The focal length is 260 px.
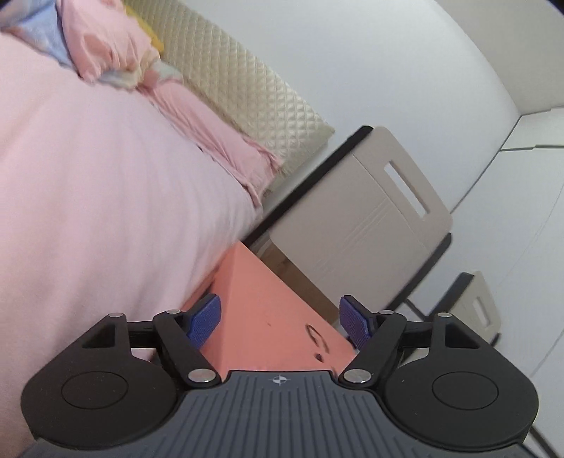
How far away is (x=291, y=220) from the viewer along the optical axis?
50.1cm

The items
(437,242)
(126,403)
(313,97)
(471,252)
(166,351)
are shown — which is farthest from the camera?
(313,97)

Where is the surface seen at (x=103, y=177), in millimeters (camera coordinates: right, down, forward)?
(-115, -39, 142)

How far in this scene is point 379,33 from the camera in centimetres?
121.7

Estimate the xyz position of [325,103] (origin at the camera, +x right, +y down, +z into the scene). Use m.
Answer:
(0.250, -0.723, 1.285)

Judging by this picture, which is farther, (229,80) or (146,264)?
(229,80)

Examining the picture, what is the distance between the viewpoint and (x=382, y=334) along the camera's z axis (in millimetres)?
82

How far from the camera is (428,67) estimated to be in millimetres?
1265

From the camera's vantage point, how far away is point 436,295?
1.135 m

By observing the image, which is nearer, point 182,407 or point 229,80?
point 182,407

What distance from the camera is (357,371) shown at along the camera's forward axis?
62mm

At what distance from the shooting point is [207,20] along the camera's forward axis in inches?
41.96

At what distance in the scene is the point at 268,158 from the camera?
3.701 ft

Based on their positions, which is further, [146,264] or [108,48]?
[108,48]

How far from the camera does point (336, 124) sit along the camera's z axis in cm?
130.9

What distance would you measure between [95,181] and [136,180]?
0.061 meters

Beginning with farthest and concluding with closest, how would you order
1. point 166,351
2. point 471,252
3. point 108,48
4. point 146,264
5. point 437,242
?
point 471,252
point 437,242
point 108,48
point 146,264
point 166,351

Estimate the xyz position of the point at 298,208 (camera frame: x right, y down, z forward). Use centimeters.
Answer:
(3.5, -5.4, 50.0)

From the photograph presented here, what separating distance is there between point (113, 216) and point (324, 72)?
4.861 feet

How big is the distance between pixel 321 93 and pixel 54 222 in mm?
1456

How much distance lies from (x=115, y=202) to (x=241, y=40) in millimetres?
1508

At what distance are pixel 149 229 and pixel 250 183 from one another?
2.489 feet

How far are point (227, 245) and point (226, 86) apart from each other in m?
1.056
